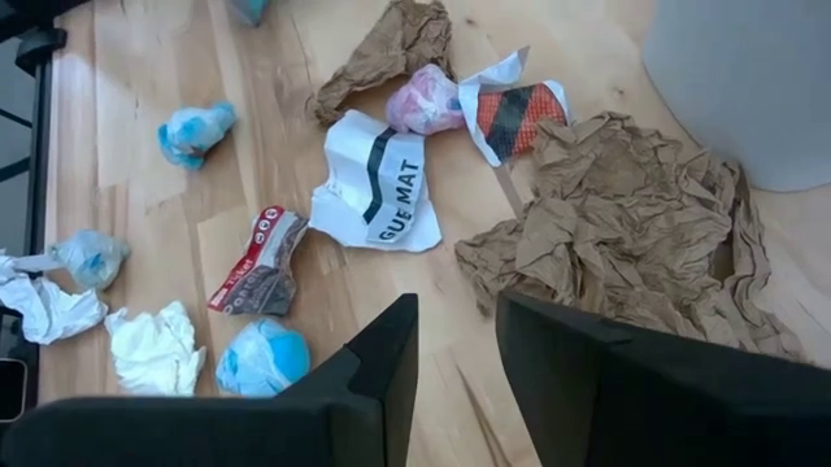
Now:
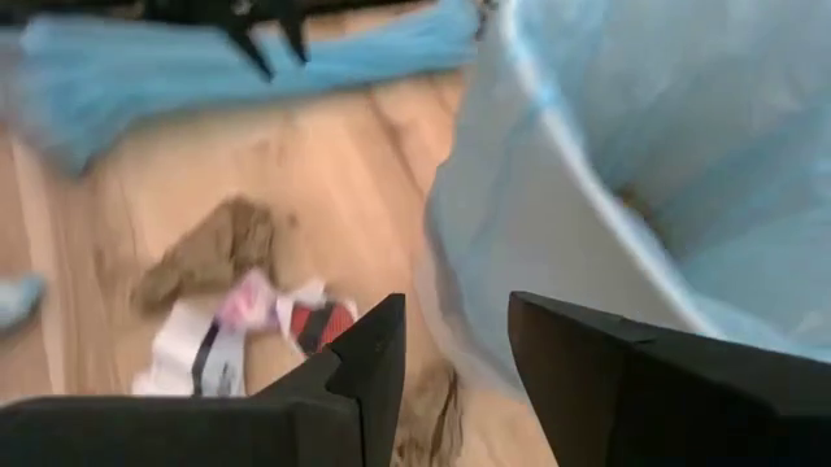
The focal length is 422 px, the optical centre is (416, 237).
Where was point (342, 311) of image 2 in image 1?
[543, 92]
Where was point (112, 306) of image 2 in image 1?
[291, 127]
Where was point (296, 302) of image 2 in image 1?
[483, 85]
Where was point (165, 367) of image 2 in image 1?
[342, 172]
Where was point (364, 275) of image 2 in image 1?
[567, 66]
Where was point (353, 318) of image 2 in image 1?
[559, 103]
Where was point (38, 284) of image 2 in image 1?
[231, 110]
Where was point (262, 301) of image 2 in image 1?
[442, 92]
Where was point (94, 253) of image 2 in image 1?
[273, 82]
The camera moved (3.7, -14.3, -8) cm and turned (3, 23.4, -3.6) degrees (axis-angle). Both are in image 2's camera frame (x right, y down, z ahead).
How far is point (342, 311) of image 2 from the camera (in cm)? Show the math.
In image 1: (543, 92)
Lens distortion: small
Corrected for the turn = (543, 92) rotated by (-3, -23.4, 3.6) degrees = (374, 124)
Disparity in y = 124 - 311 = -187 px
Pixels from centre = 124 - 237 = -113 px
Depth = (focal length · move down - pixels from centre · move ahead) / disparity = (422 · (-14.3) - (-113) · (-8)) / (-187) = (-6034.6 - 904) / (-187) = -6938.6 / (-187) = 37.1 cm
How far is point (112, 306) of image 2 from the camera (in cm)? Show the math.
In image 1: (291, 127)
Lens distortion: small
Corrected for the turn = (291, 127) rotated by (-3, -23.4, 3.6) degrees = (77, 111)
Disparity in y = 111 - 306 = -195 px
Pixels from centre = 111 - 237 = -126 px
Depth = (focal length · move down - pixels from centre · move ahead) / disparity = (422 · (-14.3) - (-126) · (-8)) / (-195) = (-6034.6 - 1008) / (-195) = -7042.6 / (-195) = 36.1 cm
